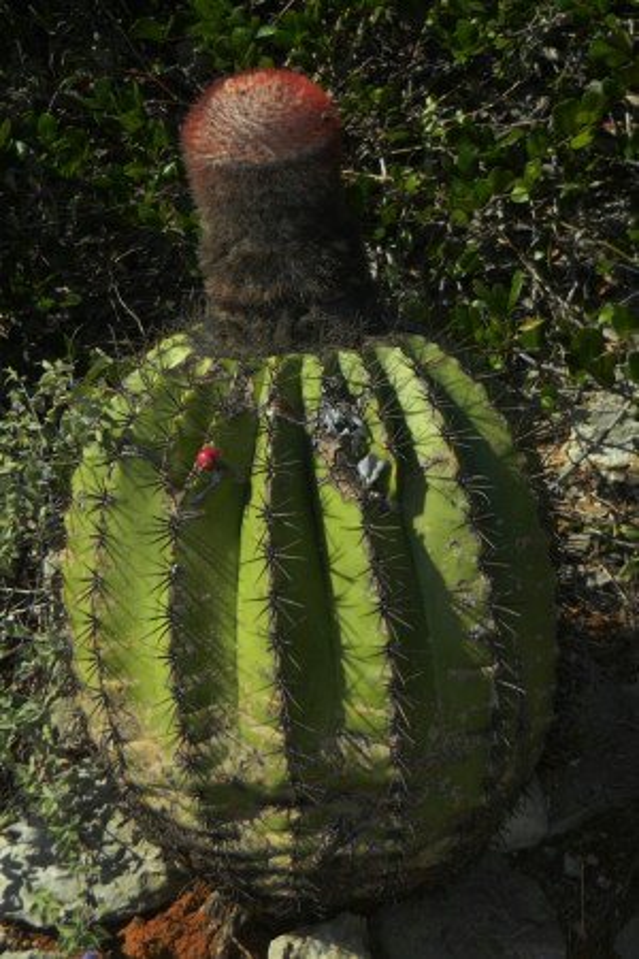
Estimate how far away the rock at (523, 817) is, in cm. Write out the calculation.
Edge pixels: (539, 783), (497, 849)
True size ≈ 13.8 cm
Size in the image = √((539 − 497)² + (849 − 783)²) = 78 px
Focal length ≈ 1310 px
Depth = focal length × true size ÷ size in the image = 1310 × 13.8 ÷ 78 = 231.8 cm
